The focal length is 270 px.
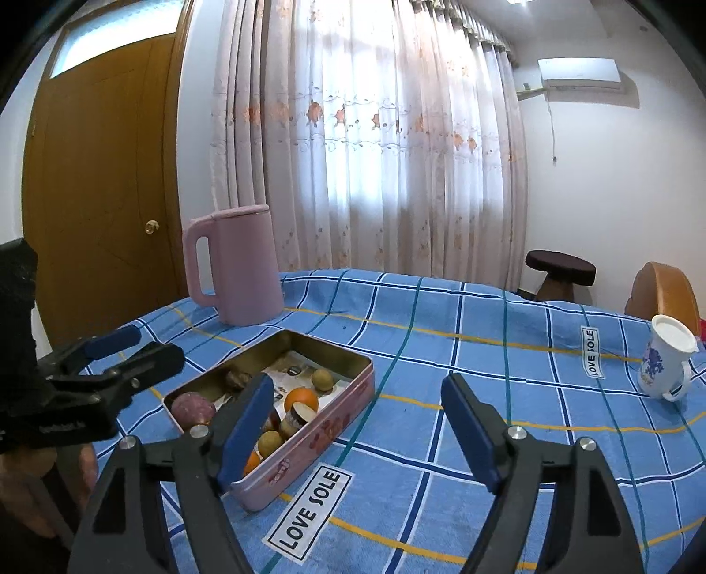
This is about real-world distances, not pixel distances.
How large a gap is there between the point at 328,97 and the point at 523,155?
184.3cm

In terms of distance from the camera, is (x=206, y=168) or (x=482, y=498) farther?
(x=206, y=168)

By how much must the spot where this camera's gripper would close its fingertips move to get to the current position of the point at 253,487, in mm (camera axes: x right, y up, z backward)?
(-77, -100, -27)

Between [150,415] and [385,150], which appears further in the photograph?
[385,150]

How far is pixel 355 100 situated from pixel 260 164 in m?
0.61

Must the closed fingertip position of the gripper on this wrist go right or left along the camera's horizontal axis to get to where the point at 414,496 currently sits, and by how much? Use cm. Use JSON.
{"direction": "right", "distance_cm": 4.7}

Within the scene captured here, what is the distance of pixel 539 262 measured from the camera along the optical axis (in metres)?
1.64

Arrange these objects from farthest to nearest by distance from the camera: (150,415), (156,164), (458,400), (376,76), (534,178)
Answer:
(534,178)
(376,76)
(156,164)
(150,415)
(458,400)

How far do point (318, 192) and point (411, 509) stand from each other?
1153 mm

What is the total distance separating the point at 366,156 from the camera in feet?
3.92

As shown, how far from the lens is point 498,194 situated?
176.9cm

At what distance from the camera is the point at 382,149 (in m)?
1.21

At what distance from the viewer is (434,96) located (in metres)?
1.22

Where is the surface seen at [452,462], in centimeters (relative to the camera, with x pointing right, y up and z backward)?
(8.9, -14.4, -20.6)

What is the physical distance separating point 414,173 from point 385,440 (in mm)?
1415

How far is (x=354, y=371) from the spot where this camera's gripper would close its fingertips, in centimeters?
19.5

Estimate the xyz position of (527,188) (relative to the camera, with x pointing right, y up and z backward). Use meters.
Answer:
(1.530, 1.031, -1.912)

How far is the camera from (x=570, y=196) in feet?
5.49

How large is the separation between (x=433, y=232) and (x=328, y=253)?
70.1cm

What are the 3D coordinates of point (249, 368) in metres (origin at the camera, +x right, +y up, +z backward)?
(-0.138, -0.084, -0.328)

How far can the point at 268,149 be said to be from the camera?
940mm

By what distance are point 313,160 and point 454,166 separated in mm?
939

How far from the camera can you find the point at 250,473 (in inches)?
6.16

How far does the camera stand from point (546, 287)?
169.8cm

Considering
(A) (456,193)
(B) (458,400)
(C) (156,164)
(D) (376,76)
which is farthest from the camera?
(A) (456,193)

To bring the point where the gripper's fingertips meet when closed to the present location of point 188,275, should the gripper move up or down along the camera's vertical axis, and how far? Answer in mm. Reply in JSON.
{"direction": "up", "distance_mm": 87}

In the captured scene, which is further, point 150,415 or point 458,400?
point 150,415
